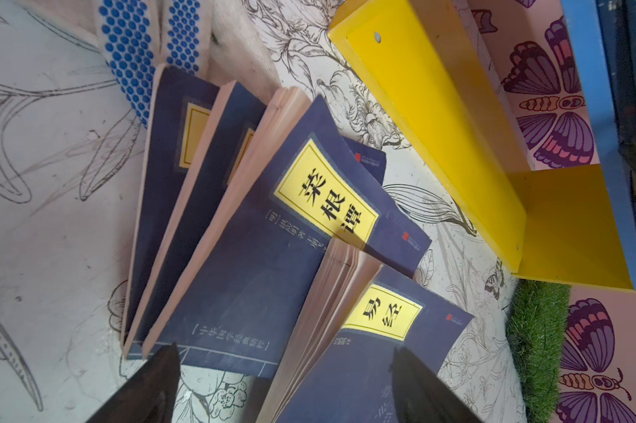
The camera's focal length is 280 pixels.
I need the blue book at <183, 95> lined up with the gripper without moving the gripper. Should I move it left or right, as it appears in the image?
Right.

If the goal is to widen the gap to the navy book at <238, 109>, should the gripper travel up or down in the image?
Down.

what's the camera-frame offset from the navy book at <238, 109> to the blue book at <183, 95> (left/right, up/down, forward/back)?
2.6 cm left; 0.6 cm up; 0.2 cm back.

